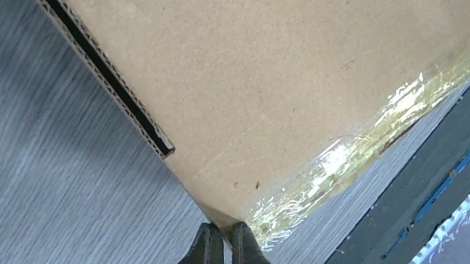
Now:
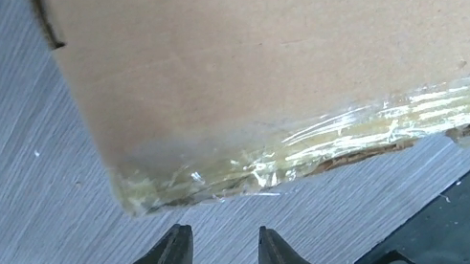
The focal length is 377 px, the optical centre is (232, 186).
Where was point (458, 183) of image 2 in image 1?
[347, 237]
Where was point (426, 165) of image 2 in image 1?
[323, 230]
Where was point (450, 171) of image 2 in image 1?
[341, 230]
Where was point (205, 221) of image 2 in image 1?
out of view
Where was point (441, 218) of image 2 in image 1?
out of view
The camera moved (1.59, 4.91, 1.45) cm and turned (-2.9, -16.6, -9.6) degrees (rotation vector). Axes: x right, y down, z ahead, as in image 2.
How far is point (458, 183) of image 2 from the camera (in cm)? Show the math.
In image 1: (347, 237)
Lens distortion: small
Corrected for the turn = (347, 237) rotated by (2.9, 16.6, 9.6) degrees = (469, 254)
Disparity in y = 254 - 183 = 71 px
Pixels from centre = 254 - 186 = 68 px
Depth = (focal length * move down - pixels from centre * move ahead) / disparity = (377 * 4.91 - 68 * 1.45) / 71 = (1851.07 - 98.6) / 71 = 1752.47 / 71 = 24.7 cm
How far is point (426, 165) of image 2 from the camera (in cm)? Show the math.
In image 1: (323, 230)
Lens distortion: small
Corrected for the turn = (323, 230) rotated by (2.9, 16.6, 9.6) degrees = (441, 241)
Disparity in y = 241 - 165 = 76 px
Pixels from centre = 241 - 186 = 55 px
Depth = (focal length * move down - pixels from centre * move ahead) / disparity = (377 * 4.91 - 55 * 1.45) / 76 = (1851.07 - 79.75) / 76 = 1771.32 / 76 = 23.3 cm
